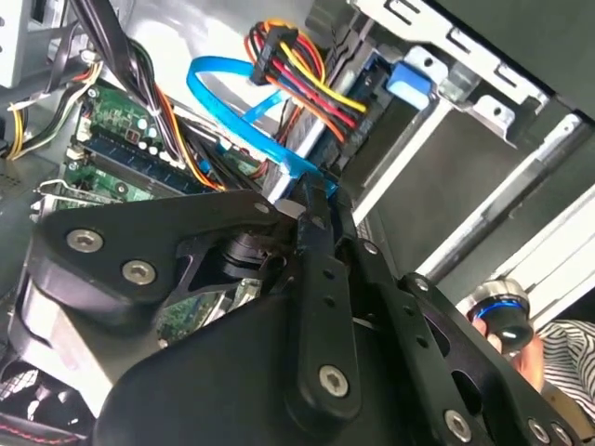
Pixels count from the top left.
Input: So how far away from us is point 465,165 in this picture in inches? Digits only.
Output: 8.1
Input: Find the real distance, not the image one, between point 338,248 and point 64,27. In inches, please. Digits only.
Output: 8.5
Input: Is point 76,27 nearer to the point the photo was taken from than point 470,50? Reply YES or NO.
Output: NO.
